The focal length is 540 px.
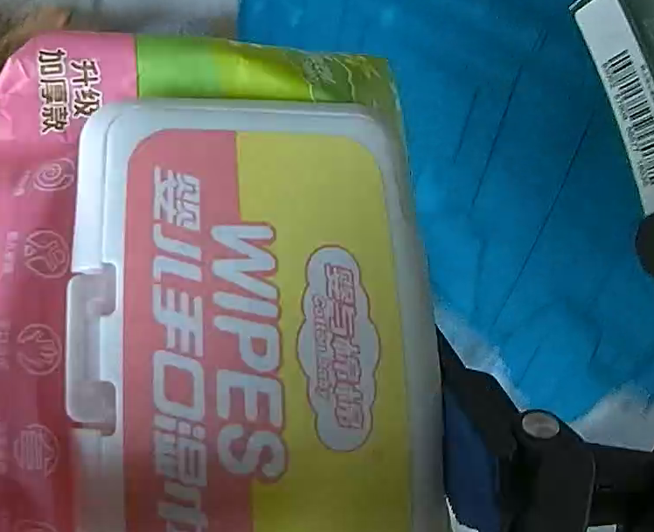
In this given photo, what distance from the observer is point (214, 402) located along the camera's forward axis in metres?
0.080

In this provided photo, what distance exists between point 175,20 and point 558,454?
0.846 meters

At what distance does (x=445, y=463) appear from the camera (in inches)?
3.70

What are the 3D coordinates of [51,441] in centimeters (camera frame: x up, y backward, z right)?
(-3.0, -7.4, -4.2)

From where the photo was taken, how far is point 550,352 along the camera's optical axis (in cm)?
38.7

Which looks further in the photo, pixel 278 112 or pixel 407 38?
pixel 407 38

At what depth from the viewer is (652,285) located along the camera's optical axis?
0.293 m

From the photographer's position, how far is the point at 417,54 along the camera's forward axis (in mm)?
379

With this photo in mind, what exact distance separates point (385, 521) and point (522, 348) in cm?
36.6

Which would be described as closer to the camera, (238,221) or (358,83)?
(238,221)

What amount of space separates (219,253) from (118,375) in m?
0.026

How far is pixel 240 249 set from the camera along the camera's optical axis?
0.088 m

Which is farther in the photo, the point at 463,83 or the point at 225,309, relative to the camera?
the point at 463,83

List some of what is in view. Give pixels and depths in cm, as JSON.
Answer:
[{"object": "blue plastic crate", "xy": [464, 143], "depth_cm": 37.7}, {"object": "white flip lid", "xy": [212, 369], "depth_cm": 8.2}]

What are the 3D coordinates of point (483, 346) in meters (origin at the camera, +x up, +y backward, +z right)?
(-0.080, -0.498, 0.151)

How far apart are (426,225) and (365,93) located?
1.115 ft

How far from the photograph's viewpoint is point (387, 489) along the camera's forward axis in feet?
0.283

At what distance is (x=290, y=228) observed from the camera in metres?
0.092
